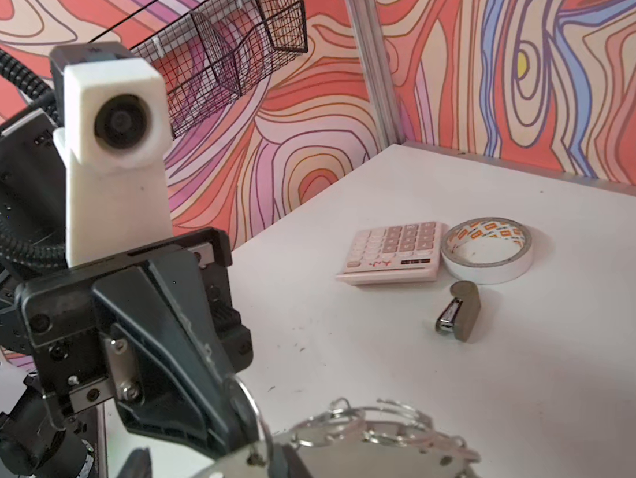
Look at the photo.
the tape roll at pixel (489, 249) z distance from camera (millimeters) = 542
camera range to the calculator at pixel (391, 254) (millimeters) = 572
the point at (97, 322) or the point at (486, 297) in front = point at (97, 322)
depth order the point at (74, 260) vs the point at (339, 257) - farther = point at (339, 257)
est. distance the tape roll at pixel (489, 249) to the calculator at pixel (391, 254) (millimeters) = 108
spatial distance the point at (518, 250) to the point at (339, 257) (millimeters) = 223
